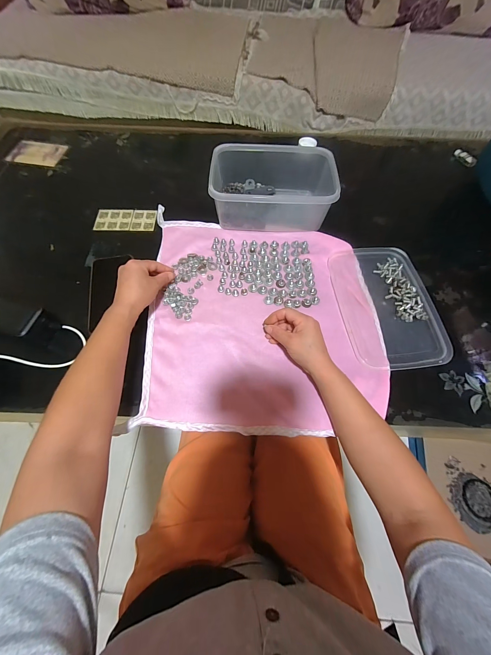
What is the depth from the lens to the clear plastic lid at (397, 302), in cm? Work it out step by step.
Opposite edges: (387, 248), (425, 367)
Physical size across the line of sight ≈ 23.4 cm
Size in pixels = √((425 − 387)² + (367 − 248)²) = 125 px
Focal length ≈ 250 px
Depth = focal length × physical size ÷ size in pixels = 250 × 23.4 ÷ 125 = 46.8 cm
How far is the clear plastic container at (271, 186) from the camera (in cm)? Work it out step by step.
Opposite edges: (208, 186), (340, 190)
Physical size across the line of sight ≈ 28.3 cm
Size in pixels = √((340 − 208)² + (190 − 186)²) = 132 px
Depth = focal length × physical size ÷ size in pixels = 250 × 28.3 ÷ 132 = 53.6 cm
